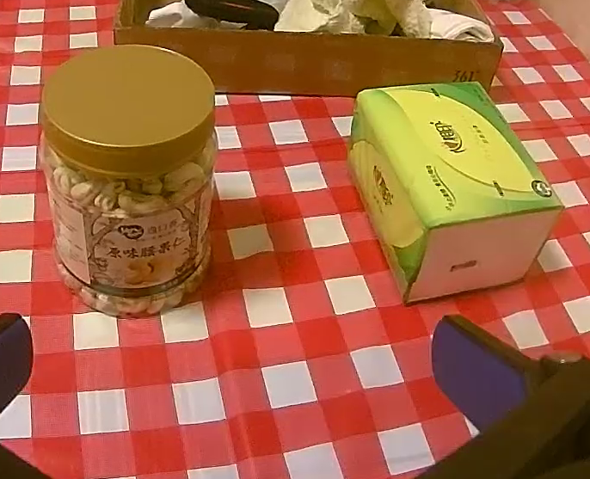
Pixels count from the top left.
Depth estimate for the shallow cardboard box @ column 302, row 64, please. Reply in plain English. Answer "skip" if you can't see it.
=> Seen from the camera, the shallow cardboard box @ column 302, row 64 lies at a depth of 0.531 m.
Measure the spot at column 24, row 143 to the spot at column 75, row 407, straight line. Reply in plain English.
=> The distance separating the spot at column 24, row 143 and the spot at column 75, row 407 is roughly 0.238 m.
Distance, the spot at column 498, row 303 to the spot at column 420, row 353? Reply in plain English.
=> Going straight from the spot at column 498, row 303 to the spot at column 420, row 353 covers 0.075 m.
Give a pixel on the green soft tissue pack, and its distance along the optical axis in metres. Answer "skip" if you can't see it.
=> column 452, row 184, 0.379 m
